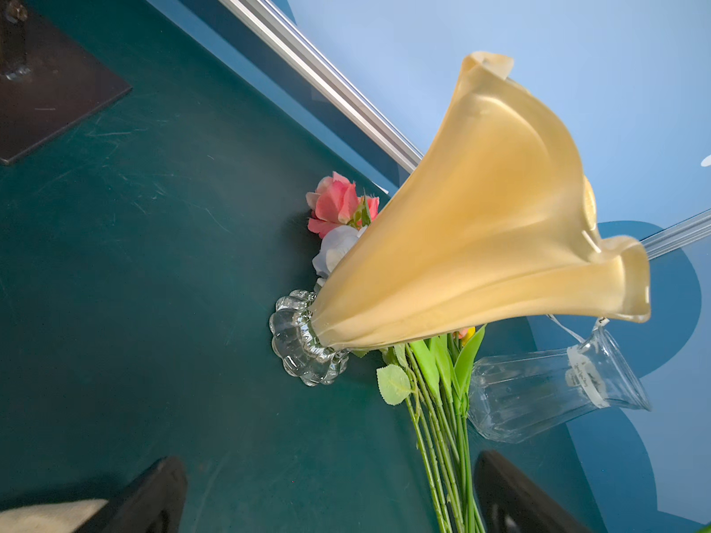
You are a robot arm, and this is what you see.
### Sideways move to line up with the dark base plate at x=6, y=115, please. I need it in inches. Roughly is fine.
Left: 8 in

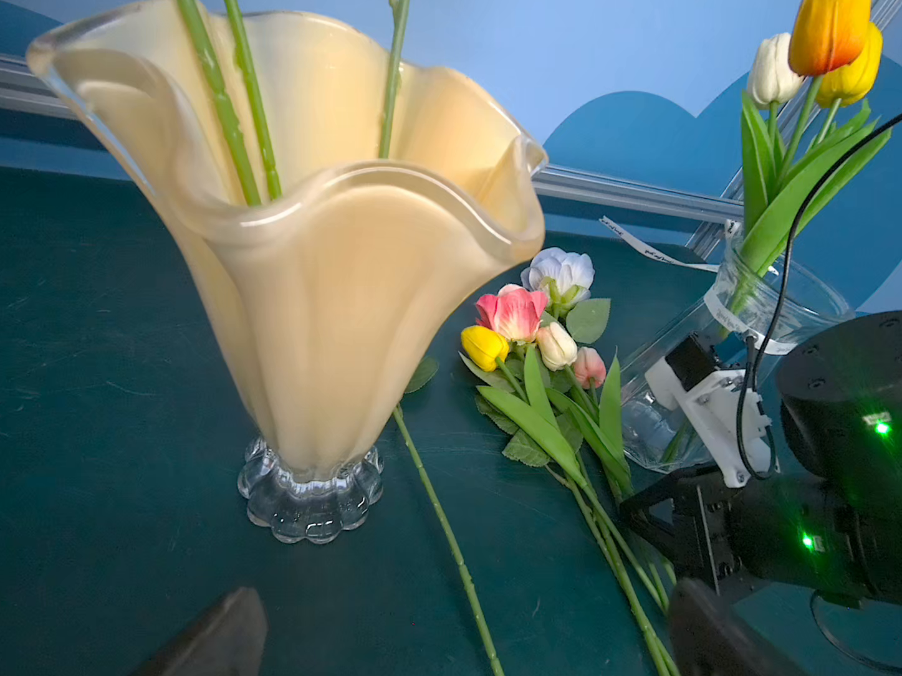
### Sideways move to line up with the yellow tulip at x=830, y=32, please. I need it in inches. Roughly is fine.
Right: 7 in

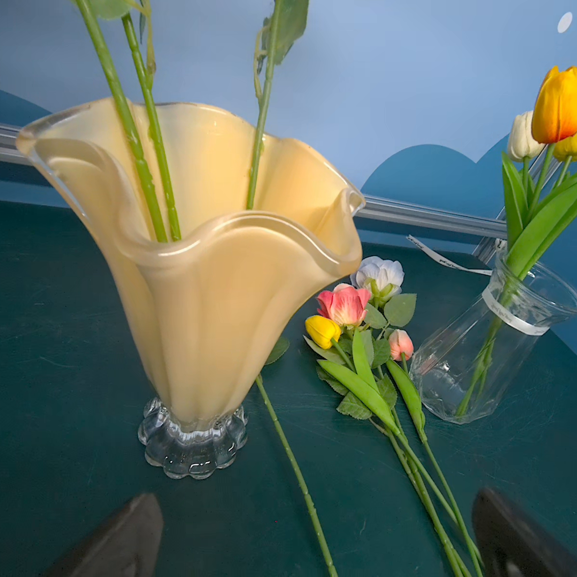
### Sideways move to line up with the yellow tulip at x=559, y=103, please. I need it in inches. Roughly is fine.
Right: 7 in

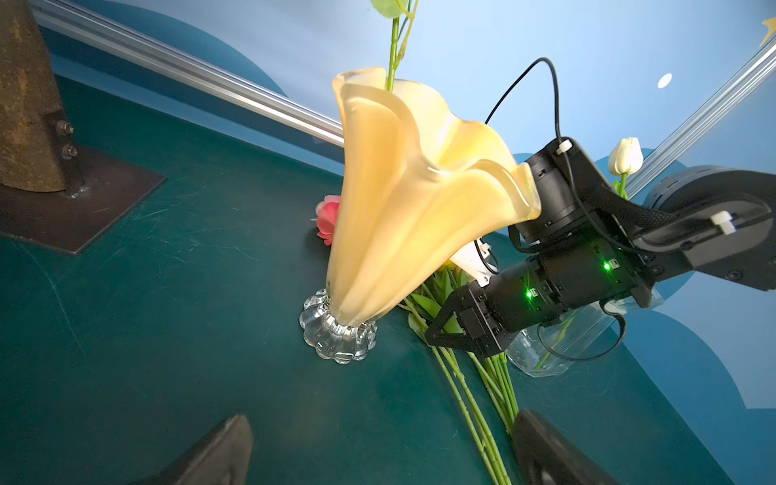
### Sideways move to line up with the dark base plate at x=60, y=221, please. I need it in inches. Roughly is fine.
Left: 11 in

